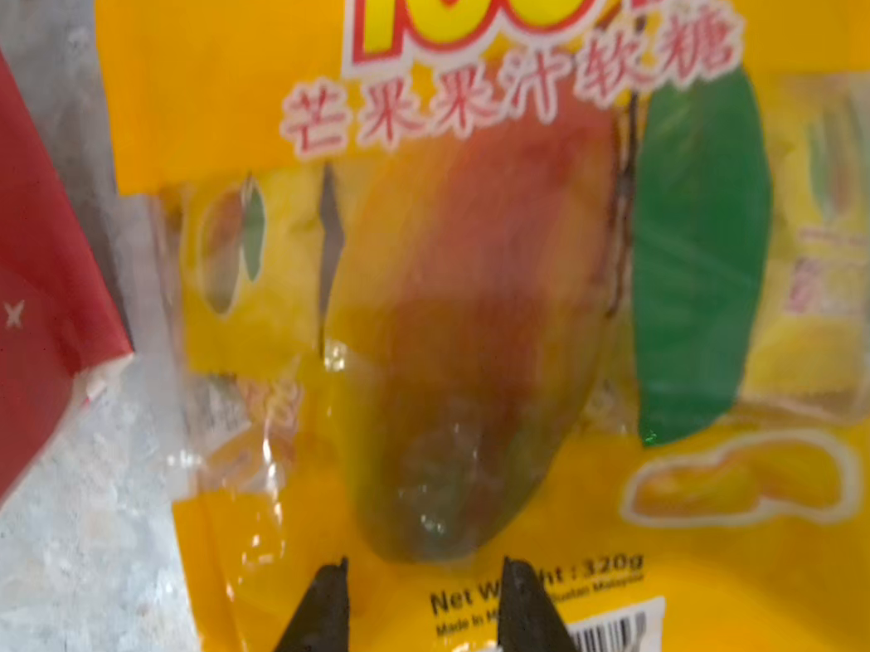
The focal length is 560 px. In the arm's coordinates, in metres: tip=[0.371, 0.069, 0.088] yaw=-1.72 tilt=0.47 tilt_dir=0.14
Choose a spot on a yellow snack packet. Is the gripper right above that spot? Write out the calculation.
Yellow snack packet: at (514, 130)
Where the gripper would land: (421, 575)
Error right in the image ≈ 0.015 m
Error up in the image ≈ 0.073 m
Image right, in the arm's axes = (cos(yaw), sin(yaw)) = (cos(-1.72), sin(-1.72)) = (-0.149, -0.989)
Image up, in the arm's axes = (-sin(yaw), cos(yaw)) = (0.989, -0.149)
Move = error right × image right + error up × image up = 0.015 × (-0.149, -0.989) + 0.073 × (0.989, -0.149) = (0.070, -0.026) m
Target = tip + move = (0.371, 0.069) + (0.070, -0.026) = (0.441, 0.043) m
Length of the move = √(0.070² + (-0.026)²) = 0.075 m
Lined up (within 0.02 m)? 0.075 ≥ 0.02, so no
